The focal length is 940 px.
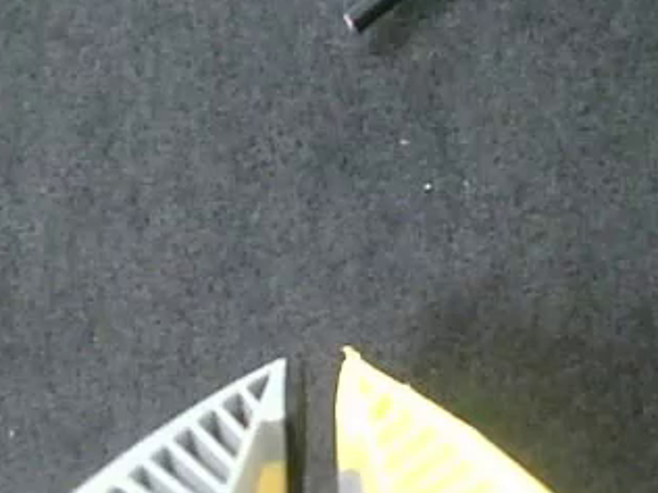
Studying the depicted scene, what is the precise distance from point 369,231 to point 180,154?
4.7cm

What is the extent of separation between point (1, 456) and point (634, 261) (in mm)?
137

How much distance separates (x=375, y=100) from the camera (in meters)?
0.192

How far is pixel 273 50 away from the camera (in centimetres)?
20.2

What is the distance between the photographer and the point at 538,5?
184 millimetres

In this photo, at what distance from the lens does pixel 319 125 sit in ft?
0.640

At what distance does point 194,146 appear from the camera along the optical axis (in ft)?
0.669

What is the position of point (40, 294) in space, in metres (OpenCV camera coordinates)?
(-0.063, 0.011, 0.210)

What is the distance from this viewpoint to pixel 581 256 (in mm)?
172

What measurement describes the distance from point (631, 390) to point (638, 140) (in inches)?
1.81

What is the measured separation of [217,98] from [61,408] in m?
0.074

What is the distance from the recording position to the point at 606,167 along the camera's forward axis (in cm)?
17.4

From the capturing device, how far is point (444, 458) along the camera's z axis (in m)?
0.113

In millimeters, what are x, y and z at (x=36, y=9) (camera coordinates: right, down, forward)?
(-69, -56, 227)

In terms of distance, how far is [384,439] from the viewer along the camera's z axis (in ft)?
0.393

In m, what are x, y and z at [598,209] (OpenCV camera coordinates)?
(0.050, -0.007, 0.173)

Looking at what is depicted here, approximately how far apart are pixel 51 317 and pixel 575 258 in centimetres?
11.2
